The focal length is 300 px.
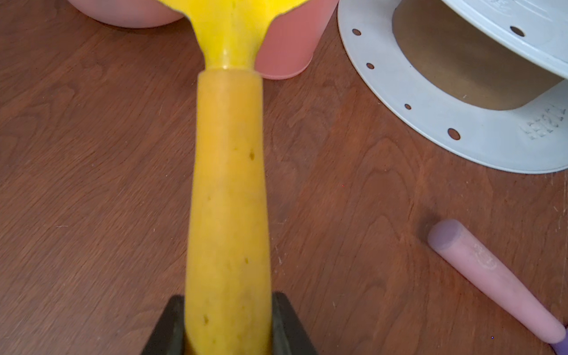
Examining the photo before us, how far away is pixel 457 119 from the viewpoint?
333mm

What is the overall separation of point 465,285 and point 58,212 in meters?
0.31

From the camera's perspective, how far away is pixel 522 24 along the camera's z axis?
24.4cm

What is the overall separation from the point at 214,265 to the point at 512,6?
300mm

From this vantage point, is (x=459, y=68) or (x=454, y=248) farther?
(x=459, y=68)

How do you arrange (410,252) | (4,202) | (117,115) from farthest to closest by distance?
(410,252) → (117,115) → (4,202)

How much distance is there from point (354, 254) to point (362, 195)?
4.7 cm

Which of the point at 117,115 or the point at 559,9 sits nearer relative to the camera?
the point at 117,115

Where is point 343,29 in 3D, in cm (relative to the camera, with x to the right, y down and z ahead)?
(6.6, -15.9, 34.4)

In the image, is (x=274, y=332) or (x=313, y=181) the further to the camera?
(x=313, y=181)

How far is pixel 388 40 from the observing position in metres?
0.35

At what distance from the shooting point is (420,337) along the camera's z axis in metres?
0.24

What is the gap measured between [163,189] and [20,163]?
10.9cm

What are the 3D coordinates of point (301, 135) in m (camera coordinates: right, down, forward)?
(0.013, -0.037, 0.276)

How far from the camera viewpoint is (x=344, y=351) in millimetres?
220

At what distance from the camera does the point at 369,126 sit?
0.988 ft

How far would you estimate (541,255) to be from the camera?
0.30 metres

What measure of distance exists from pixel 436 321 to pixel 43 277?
272mm

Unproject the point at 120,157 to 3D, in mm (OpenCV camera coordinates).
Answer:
(-131, -15, 220)

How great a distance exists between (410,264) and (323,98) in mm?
151

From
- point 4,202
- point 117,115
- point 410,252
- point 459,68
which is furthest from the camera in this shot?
point 459,68

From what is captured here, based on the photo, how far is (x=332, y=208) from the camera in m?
0.26

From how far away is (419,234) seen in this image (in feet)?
0.89
